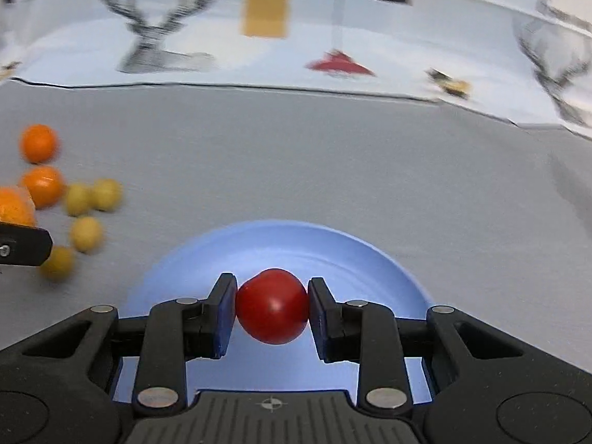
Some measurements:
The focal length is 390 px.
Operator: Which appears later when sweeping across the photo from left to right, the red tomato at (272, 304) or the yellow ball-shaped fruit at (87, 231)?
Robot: The red tomato.
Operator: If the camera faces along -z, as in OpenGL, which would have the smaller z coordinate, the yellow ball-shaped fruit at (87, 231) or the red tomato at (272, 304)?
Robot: The yellow ball-shaped fruit.
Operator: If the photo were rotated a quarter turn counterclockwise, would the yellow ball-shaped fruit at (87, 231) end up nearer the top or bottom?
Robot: Bottom.
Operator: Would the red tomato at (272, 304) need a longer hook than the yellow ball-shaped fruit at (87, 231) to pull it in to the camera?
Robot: No.
